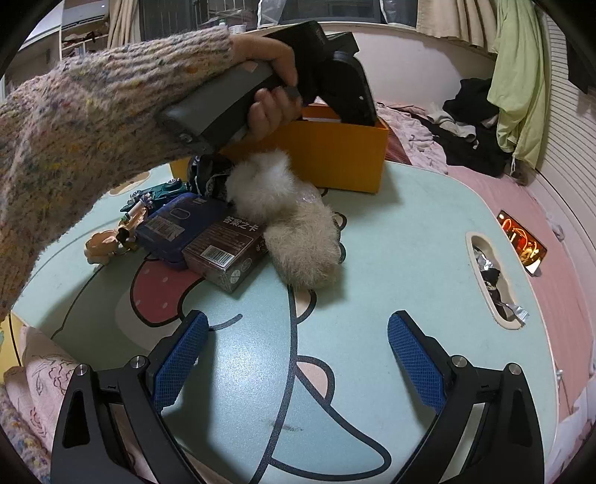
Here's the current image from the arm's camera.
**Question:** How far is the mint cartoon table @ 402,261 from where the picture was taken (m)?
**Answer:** 0.149 m

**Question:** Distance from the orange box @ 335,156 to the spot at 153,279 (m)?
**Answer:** 0.182 m

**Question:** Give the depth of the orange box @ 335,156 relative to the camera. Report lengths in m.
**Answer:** 0.193 m

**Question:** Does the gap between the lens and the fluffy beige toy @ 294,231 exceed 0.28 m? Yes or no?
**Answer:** No

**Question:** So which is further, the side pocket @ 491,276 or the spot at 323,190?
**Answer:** The spot at 323,190

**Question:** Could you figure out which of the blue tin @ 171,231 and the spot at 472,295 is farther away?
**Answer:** The blue tin @ 171,231

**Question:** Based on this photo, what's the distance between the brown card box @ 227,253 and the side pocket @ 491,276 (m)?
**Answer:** 0.197 m

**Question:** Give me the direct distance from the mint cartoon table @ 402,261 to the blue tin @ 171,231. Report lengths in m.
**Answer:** 0.166 m

